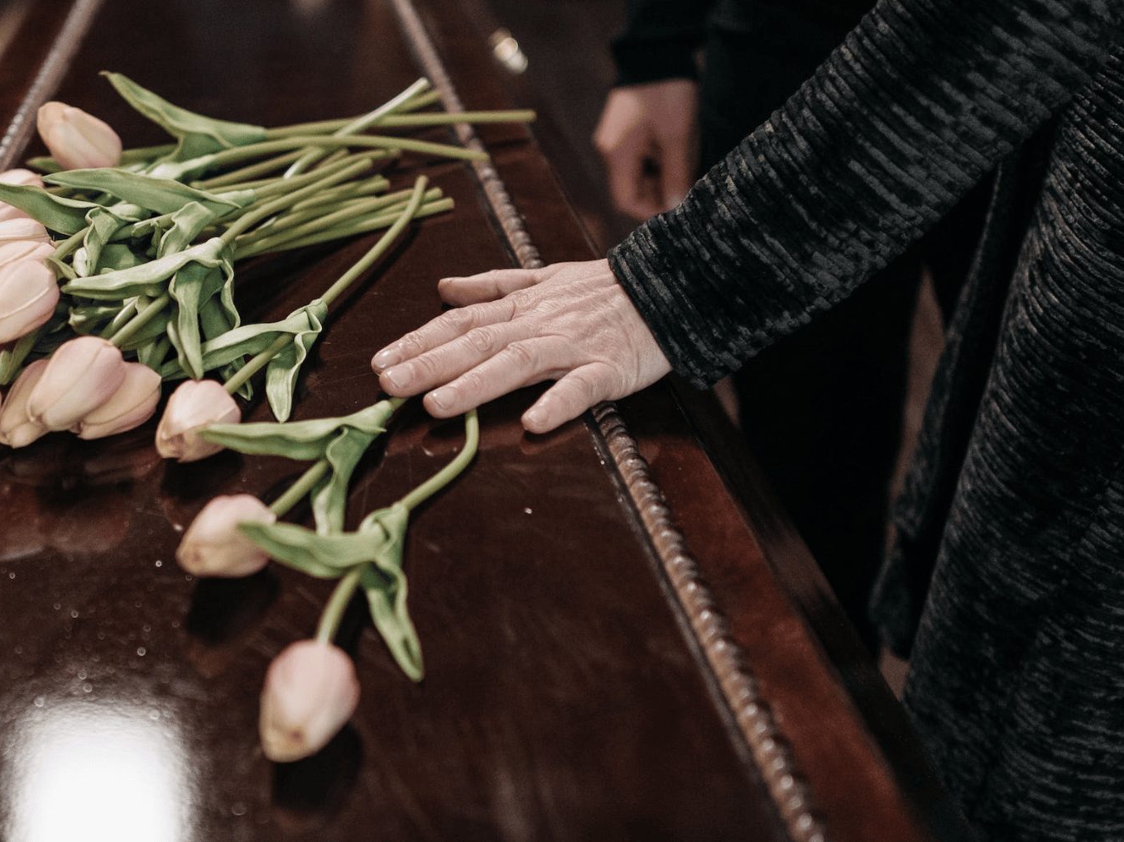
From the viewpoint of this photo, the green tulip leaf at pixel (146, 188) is 111.4 cm away.
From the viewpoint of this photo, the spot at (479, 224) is 127.6 cm away.
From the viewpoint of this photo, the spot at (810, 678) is 89.7 cm away.
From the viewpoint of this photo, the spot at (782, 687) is 89.1 cm away.
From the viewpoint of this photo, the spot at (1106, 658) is 112.7 cm away.
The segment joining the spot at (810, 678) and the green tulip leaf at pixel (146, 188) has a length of 51.6 cm.
